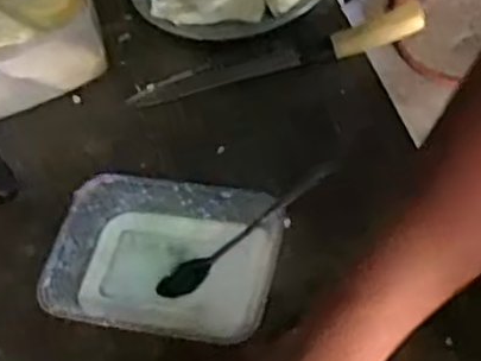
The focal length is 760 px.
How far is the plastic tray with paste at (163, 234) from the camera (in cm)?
58.0
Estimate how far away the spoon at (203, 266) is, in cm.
58.1
